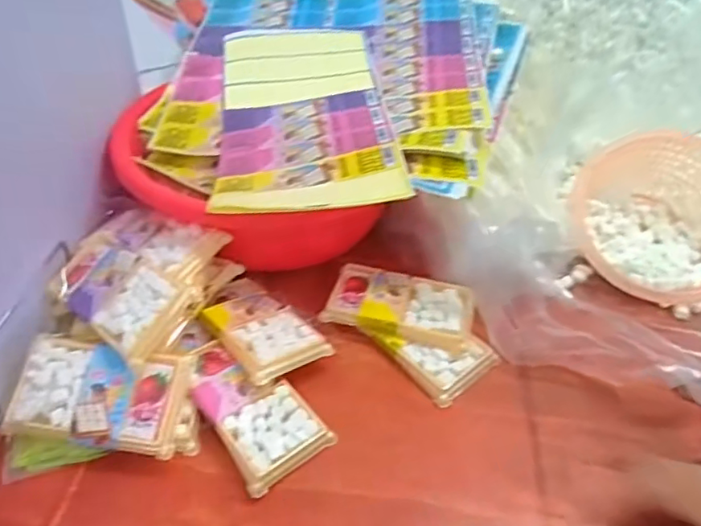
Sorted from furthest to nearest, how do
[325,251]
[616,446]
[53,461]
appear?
[325,251] → [616,446] → [53,461]

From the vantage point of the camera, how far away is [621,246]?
57.5 centimetres

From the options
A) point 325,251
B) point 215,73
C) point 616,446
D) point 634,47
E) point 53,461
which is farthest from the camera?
point 634,47

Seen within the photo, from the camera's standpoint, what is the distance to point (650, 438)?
1.490 ft

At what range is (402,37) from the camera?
0.664 meters

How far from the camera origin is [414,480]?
423mm

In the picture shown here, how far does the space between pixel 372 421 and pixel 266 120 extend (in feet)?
1.087

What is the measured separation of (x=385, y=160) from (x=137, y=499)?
34.5cm

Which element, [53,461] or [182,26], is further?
[182,26]

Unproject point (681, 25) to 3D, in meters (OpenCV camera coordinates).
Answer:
(0.404, -0.291, 0.702)

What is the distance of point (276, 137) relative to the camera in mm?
559

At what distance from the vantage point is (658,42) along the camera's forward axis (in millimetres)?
681

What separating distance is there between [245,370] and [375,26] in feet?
1.515

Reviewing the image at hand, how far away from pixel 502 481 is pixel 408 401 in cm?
9.4

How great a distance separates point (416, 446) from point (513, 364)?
12.2cm

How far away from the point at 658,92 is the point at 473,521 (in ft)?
1.875

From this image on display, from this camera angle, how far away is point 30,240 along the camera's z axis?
0.697 meters

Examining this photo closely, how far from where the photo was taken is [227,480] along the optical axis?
0.407m

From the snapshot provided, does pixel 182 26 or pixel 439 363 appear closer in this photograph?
pixel 439 363

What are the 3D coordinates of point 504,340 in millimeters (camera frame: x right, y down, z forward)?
(136, 69, 497)

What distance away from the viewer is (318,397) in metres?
0.468

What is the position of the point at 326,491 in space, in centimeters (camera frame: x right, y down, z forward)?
(-1.8, 17.2, 41.5)

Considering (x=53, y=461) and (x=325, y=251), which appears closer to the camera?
(x=53, y=461)
